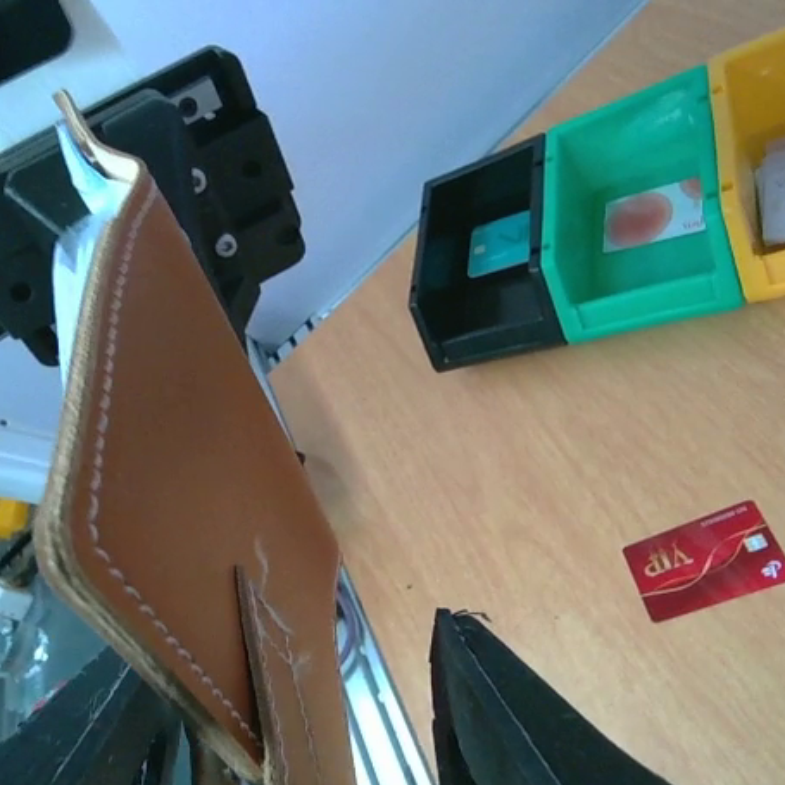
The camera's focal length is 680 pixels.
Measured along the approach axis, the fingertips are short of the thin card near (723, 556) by 269 mm.
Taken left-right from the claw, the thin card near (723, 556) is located 260 mm to the right.
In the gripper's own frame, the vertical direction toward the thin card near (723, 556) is down.
